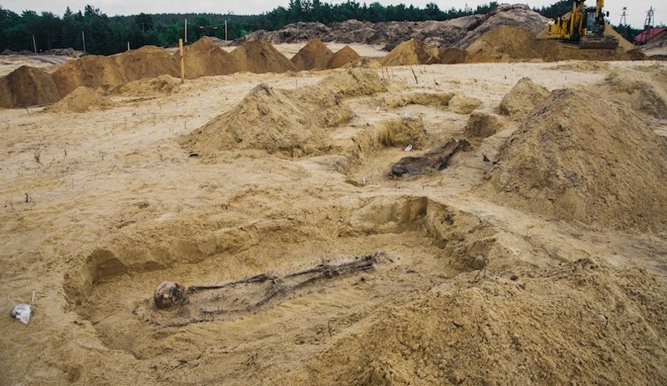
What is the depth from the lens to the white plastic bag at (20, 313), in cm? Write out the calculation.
Opposite edges: (29, 304), (22, 323)
Real size across the line of sight ≈ 15.1 cm
Apparent size = √((29 - 22)² + (323 - 304)²) = 20 px
Focal length ≈ 470 px
Distance = focal length · real size / apparent size = 470 · 15.1 / 20 = 354.9 cm
